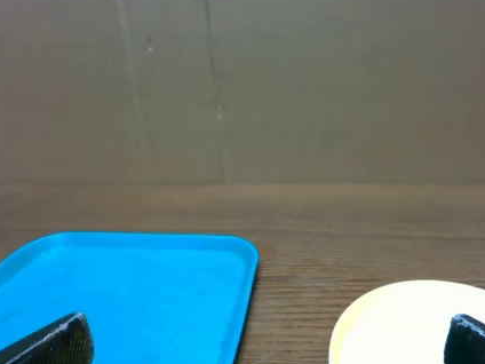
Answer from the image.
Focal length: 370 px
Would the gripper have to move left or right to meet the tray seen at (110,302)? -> left
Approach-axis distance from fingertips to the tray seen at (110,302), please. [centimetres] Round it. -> 23 cm
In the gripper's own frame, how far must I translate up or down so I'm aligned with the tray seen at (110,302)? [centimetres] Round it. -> 18 cm down
